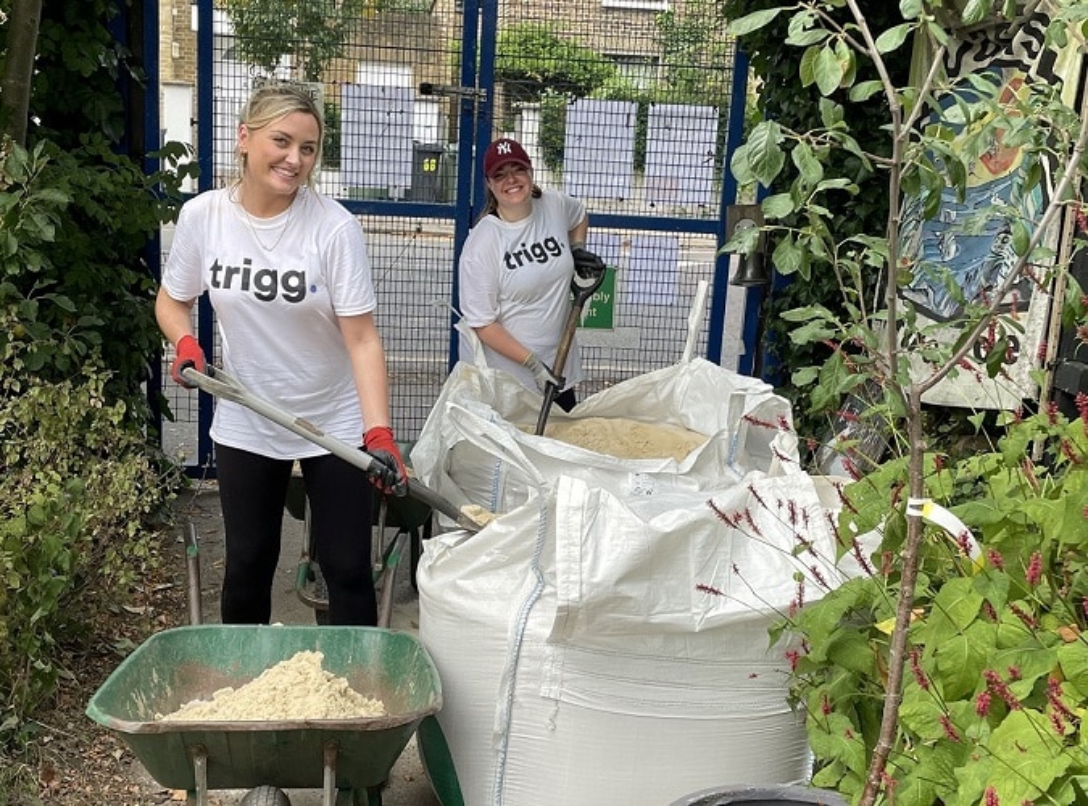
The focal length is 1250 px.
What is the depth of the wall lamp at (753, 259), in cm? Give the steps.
Endpoints: (741, 203), (750, 287)
Actual size: about 37.1 cm
Size in the image = sqrt((750 - 741)^2 + (287 - 203)^2) = 84 px
Depth = focal length * actual size / size in the image = 1250 * 37.1 / 84 = 552.1 cm
